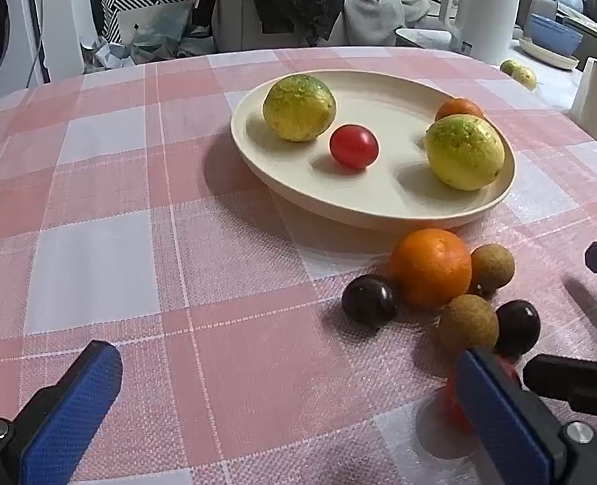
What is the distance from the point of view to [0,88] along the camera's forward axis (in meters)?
1.037

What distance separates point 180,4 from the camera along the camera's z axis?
1.545 metres

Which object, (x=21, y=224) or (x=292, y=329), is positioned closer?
(x=292, y=329)

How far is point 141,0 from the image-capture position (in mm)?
1466

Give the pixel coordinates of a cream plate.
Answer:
[363,205]

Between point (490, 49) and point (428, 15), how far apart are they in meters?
0.591

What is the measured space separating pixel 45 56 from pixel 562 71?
1.664 meters

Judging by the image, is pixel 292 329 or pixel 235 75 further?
pixel 235 75

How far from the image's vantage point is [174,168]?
0.272 metres

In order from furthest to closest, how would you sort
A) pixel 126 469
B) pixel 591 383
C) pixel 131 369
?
pixel 131 369, pixel 126 469, pixel 591 383

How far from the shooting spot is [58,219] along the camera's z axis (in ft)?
0.754

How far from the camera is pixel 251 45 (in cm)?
109.0

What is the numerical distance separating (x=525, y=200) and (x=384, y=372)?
0.182m

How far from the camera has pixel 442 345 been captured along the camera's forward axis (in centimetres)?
17.8

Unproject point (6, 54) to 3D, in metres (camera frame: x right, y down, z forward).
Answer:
(-0.992, -0.635, 0.978)

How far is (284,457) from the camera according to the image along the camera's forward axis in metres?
0.141

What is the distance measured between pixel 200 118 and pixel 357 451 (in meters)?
0.285

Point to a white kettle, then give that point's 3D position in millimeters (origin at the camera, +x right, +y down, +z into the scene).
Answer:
(486,10), at (413, -498, 692)

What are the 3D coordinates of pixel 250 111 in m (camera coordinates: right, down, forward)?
(-0.037, -0.100, 0.295)
